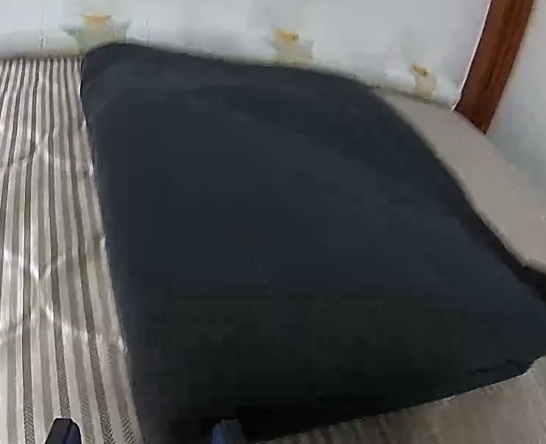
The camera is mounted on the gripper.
Q: distance between the dark navy garment near (299, 247) and point (358, 11) (inches)?
Answer:
22.0 in
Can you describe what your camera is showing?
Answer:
A dark navy piece of cloth lies spread out on a striped fabric surface, with a pale patterned backdrop and a strip of brown wood behind it.
Camera-wise, point (400, 381) or point (74, 297), which is closer?
Answer:
point (400, 381)
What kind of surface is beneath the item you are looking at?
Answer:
A striped, beige and grey fabric surface
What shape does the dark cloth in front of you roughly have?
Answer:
It is roughly a four-sided shape with rounded corners.
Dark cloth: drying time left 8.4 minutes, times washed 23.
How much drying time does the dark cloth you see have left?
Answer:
The dark cloth has 8.4 minutes of drying time left.
